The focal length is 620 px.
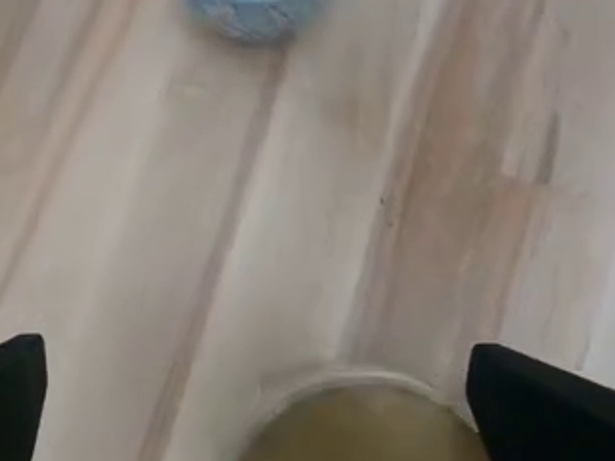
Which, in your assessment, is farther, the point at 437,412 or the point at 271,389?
the point at 271,389

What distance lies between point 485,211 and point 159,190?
0.402ft

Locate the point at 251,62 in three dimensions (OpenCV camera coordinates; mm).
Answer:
(-23, -67, 250)

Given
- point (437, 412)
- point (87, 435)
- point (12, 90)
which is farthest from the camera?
point (12, 90)

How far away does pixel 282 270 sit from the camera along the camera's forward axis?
235 millimetres

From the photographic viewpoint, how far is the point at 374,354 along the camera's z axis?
0.757ft

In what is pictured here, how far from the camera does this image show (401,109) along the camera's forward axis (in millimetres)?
249

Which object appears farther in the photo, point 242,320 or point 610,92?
point 610,92

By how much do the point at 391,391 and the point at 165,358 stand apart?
0.13 meters

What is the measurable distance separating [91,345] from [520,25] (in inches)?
8.09

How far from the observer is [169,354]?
22.6 centimetres

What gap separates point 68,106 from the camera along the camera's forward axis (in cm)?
24.2

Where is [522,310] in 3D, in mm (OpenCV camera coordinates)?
(76, 29, 237)

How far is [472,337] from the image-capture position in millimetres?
234

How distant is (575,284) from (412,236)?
0.06 meters

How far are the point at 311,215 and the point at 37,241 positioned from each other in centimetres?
10.8

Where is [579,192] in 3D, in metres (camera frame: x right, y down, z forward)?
(0.098, -0.013, 0.247)

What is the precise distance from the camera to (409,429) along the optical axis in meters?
0.12

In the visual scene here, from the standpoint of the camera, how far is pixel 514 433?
3.86 inches

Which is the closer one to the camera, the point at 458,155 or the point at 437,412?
the point at 437,412

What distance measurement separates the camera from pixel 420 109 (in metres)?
0.25

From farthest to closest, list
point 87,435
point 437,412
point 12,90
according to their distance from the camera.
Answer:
1. point 12,90
2. point 87,435
3. point 437,412

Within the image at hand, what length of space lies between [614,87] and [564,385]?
0.20 meters
